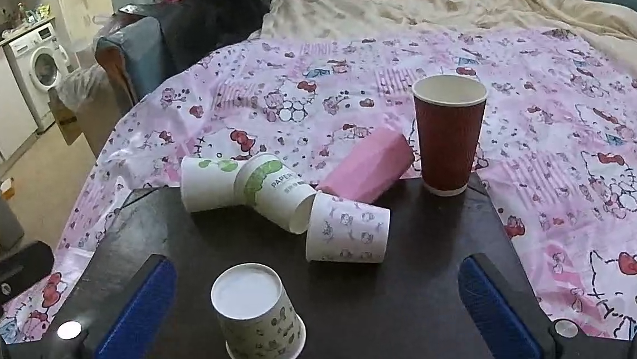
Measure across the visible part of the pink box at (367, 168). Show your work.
True size ≈ 6.0 cm
Endpoints: (350, 152), (388, 187)
Size in pixels = sqrt((388 - 350)^2 + (187 - 152)^2) = 52 px
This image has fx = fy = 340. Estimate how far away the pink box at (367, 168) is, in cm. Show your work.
Depth = focal length * true size / size in pixels = 340 * 6.0 / 52 = 39.2 cm
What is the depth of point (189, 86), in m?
0.655
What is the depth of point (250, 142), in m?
0.536
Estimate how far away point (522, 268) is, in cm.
29.0
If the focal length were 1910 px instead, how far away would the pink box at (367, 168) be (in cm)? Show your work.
Depth = focal length * true size / size in pixels = 1910 * 6.0 / 52 = 220.4 cm
